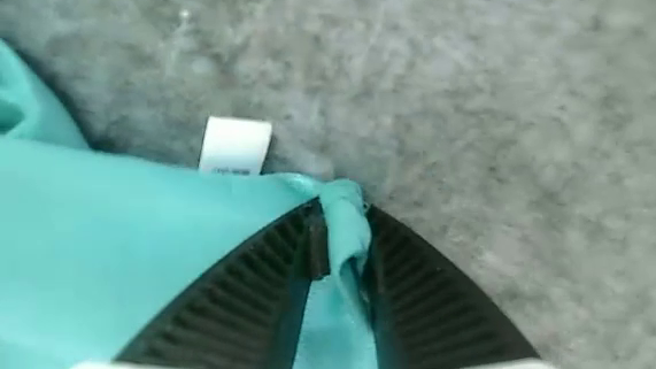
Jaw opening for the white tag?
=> 1.5 cm.
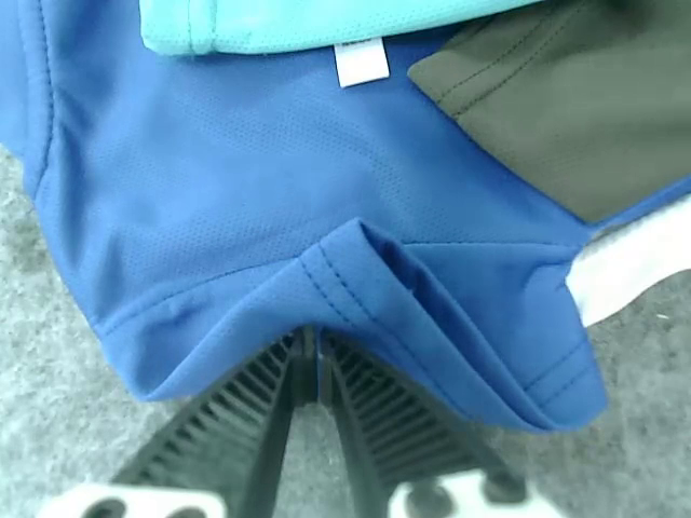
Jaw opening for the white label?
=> 1.4 cm.
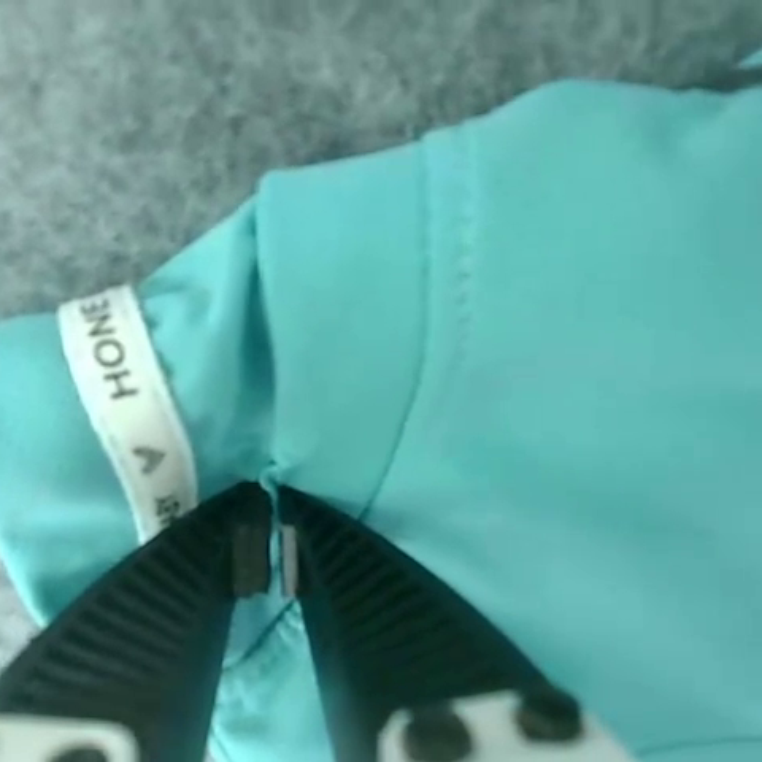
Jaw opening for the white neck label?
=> 1.1 cm.
